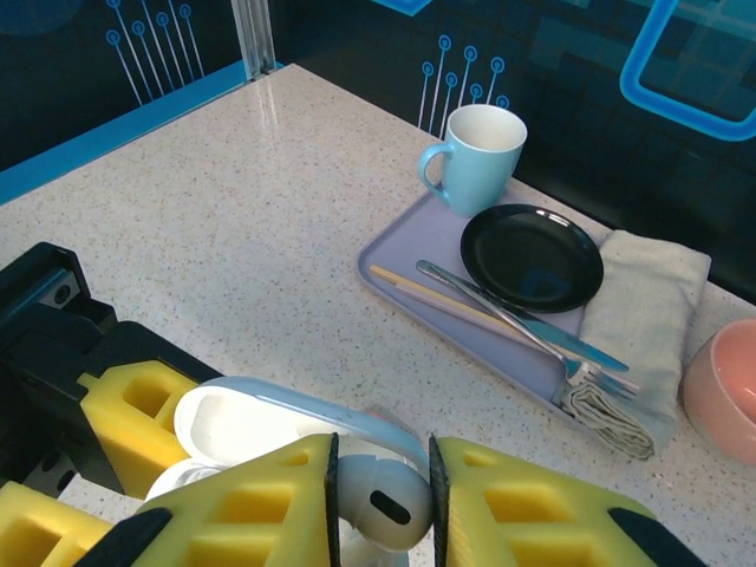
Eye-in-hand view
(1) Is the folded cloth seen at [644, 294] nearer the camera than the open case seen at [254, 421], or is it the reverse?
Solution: open case
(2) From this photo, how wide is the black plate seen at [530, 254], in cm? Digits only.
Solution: 14.8
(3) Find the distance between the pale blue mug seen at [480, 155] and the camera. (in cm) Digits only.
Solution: 45.7
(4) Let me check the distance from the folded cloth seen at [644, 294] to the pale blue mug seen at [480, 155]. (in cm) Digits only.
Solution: 21.3
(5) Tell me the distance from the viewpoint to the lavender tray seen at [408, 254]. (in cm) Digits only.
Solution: 50.3
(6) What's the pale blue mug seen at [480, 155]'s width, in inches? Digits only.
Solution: 4.6
